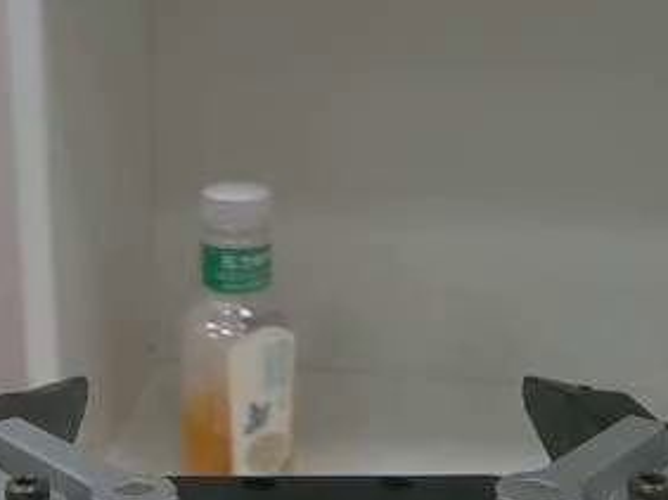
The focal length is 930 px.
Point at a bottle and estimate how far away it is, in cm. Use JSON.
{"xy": [238, 340], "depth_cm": 52.7}
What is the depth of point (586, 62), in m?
0.680
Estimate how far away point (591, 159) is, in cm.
69.6
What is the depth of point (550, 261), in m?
0.719
